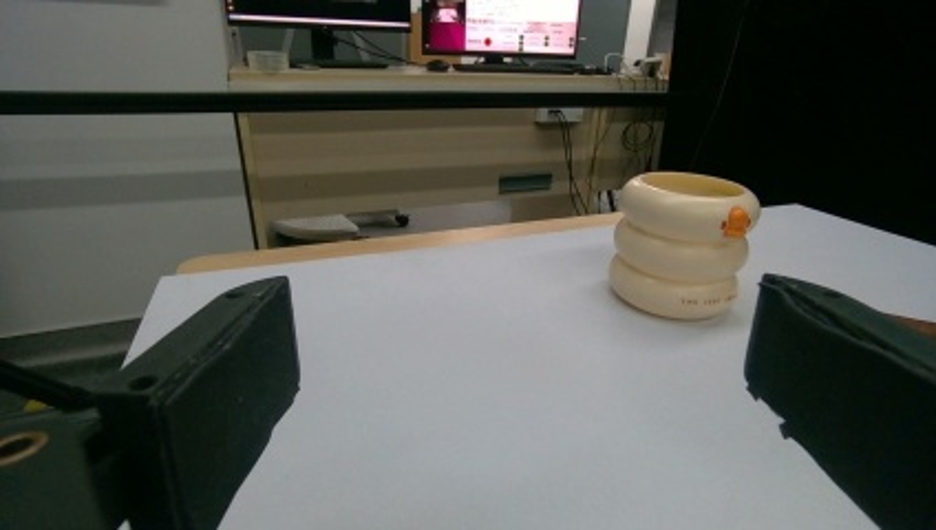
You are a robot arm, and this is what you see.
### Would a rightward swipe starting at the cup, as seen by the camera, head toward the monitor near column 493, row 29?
no

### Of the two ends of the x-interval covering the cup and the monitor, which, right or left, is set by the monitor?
left

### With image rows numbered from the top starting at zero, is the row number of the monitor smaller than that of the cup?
yes

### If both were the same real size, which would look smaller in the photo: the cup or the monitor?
the monitor

